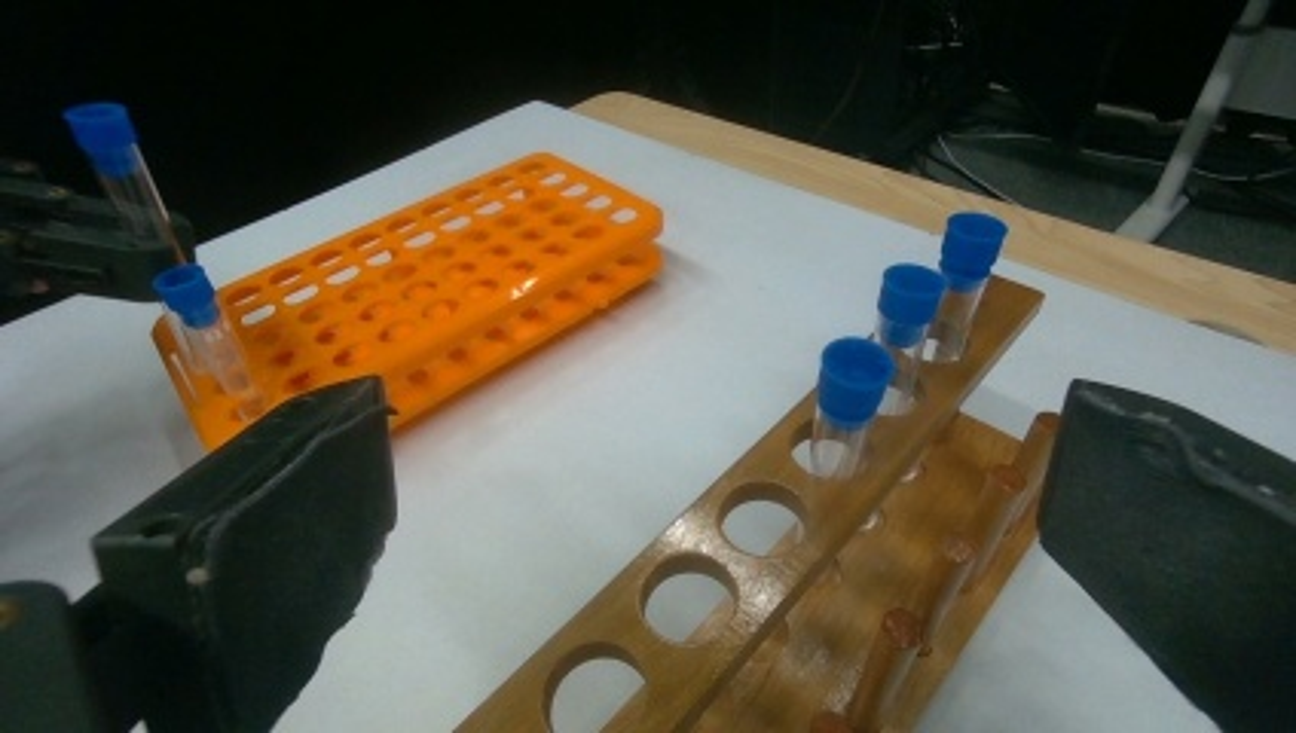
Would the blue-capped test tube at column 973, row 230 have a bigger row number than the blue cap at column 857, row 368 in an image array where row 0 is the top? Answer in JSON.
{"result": "no"}
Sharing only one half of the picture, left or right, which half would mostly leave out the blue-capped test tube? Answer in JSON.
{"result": "left"}
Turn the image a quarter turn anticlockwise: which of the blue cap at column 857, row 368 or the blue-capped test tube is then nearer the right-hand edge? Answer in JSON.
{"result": "the blue cap"}
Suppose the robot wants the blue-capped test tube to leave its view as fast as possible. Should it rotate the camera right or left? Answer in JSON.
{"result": "left"}
